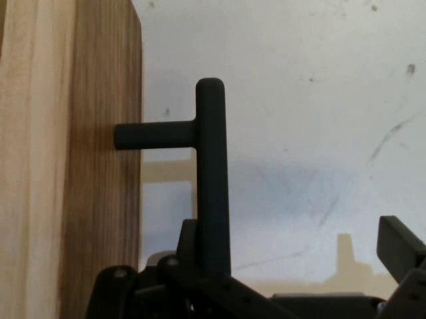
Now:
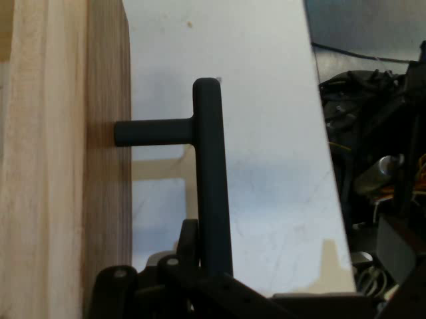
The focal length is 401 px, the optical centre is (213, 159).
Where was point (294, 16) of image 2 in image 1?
out of view
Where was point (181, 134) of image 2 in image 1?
moved
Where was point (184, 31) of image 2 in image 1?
[367, 13]
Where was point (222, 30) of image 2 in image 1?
[409, 12]
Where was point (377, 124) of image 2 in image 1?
out of view
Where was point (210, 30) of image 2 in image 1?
[396, 11]
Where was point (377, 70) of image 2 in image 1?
out of view
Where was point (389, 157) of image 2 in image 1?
out of view
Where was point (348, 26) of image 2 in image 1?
out of view
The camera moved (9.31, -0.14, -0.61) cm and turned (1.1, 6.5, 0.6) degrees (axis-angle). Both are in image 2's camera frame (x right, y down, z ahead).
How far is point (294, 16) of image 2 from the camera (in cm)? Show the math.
In image 1: out of view, so can't triangulate
Estimated depth ≈ 30.0 cm
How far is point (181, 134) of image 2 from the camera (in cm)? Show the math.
In image 1: it moved, so can't triangulate
Estimated depth ≈ 19.0 cm
